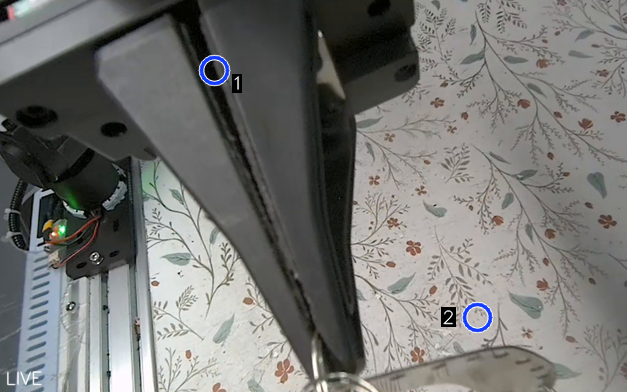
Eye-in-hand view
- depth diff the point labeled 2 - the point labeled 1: 299 mm
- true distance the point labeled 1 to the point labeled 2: 370 mm
